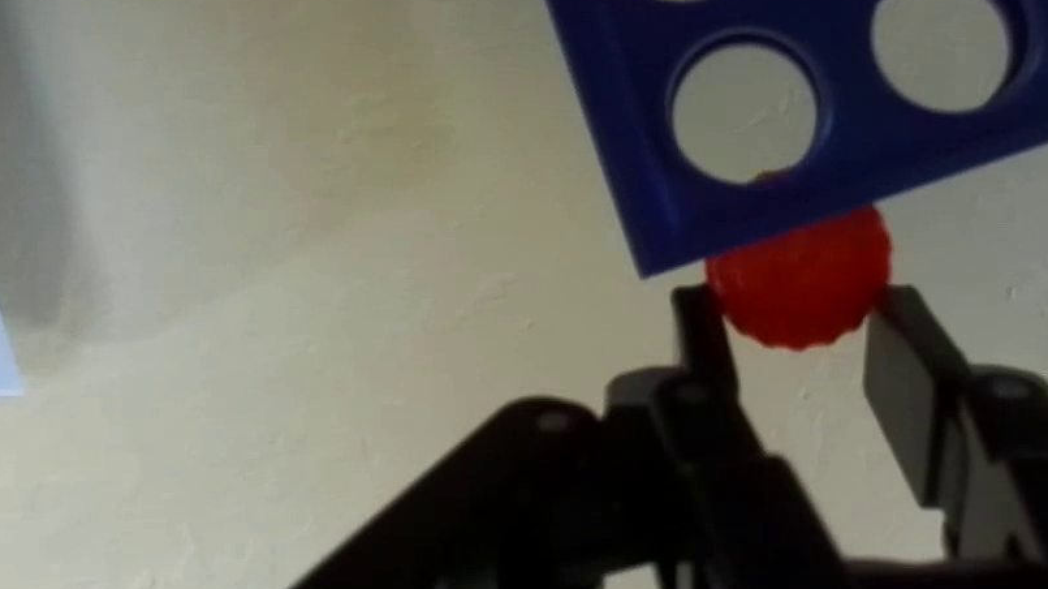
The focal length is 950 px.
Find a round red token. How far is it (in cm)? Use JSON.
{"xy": [798, 283], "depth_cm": 16.5}
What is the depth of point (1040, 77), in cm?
15.5
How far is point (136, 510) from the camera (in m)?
0.359
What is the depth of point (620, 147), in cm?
15.9
